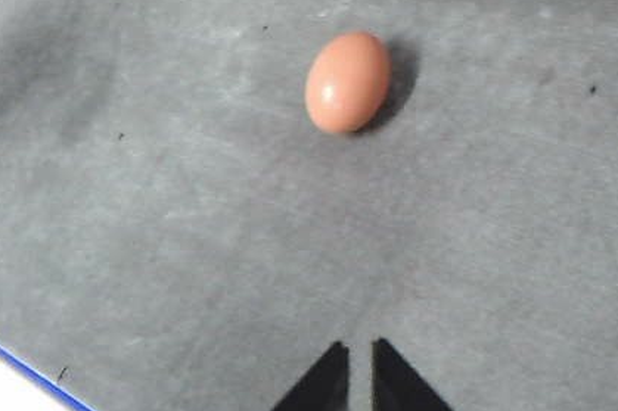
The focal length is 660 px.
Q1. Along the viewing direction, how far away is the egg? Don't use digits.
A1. thirty-five centimetres

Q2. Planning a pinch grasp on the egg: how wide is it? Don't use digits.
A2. four centimetres

